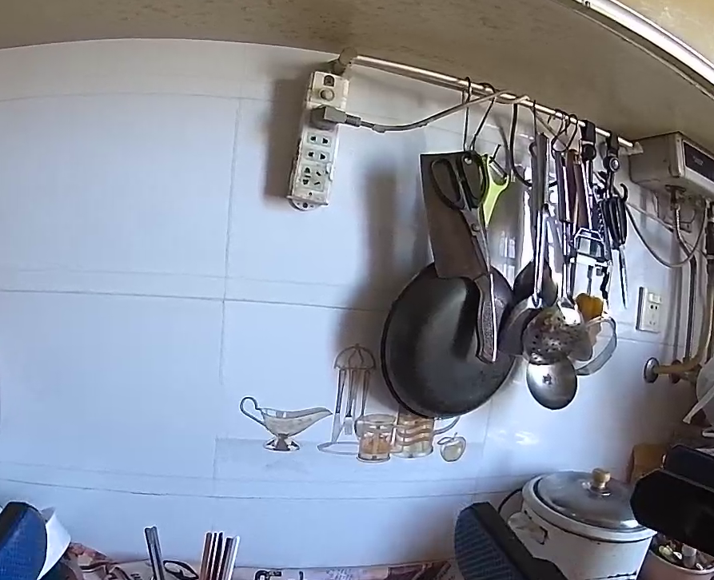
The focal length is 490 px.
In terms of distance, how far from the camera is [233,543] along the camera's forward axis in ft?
1.589

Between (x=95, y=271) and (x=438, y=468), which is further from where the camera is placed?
(x=438, y=468)

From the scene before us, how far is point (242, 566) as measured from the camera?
2.138 feet

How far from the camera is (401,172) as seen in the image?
2.381 feet

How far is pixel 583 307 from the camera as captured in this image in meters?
0.741

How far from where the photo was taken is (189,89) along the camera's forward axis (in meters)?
0.633

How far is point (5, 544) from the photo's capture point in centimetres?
7.4

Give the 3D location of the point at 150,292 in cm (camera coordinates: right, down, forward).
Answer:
(-27.6, -0.1, 62.3)

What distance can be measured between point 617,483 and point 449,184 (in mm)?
563

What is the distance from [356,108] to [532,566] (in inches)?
27.27

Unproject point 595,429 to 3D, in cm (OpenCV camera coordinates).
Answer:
(48.4, 24.8, 86.6)

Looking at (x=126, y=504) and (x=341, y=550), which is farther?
(x=341, y=550)

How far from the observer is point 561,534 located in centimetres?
61.6

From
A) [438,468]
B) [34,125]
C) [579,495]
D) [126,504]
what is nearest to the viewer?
[34,125]

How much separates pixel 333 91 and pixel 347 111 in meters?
0.049

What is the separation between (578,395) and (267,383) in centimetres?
57.8

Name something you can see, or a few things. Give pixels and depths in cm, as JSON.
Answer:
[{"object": "pan", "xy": [450, 349], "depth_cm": 67.0}, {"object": "white lidded pot", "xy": [582, 533], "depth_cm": 59.2}]

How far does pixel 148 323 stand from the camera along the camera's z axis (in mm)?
623
